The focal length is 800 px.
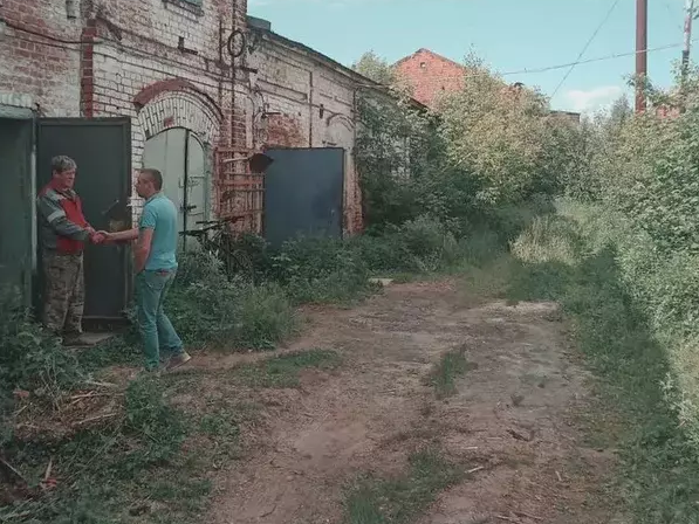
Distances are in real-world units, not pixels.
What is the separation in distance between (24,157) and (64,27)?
1394mm

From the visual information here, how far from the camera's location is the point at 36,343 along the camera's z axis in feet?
19.2

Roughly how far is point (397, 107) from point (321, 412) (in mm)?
13436

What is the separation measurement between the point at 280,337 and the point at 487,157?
11.2 metres

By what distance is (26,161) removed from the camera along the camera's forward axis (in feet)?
24.1

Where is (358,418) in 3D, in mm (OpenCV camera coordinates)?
(63, 1102, 5832)

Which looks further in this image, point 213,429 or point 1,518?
point 213,429

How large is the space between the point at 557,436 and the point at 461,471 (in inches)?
38.9

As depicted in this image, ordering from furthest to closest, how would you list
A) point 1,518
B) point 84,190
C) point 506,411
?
point 84,190, point 506,411, point 1,518

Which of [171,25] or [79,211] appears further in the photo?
[171,25]

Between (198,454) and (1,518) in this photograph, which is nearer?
(1,518)

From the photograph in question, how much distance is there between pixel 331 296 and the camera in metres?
10.2

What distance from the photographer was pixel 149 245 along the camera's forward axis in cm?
642

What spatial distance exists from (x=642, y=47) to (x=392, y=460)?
17117mm

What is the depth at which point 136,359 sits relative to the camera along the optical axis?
6890mm

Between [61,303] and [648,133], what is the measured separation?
27.0 ft

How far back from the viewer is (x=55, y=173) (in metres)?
6.76

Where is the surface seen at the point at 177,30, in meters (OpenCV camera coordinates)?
(-2.13, -2.86, 9.66)

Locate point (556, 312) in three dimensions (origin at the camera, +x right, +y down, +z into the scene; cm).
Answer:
(246, 59, 969)

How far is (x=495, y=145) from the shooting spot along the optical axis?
1853 cm

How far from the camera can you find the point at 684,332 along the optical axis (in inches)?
275

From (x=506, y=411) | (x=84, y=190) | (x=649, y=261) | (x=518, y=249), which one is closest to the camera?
(x=506, y=411)

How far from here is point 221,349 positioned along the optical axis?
7.47 metres
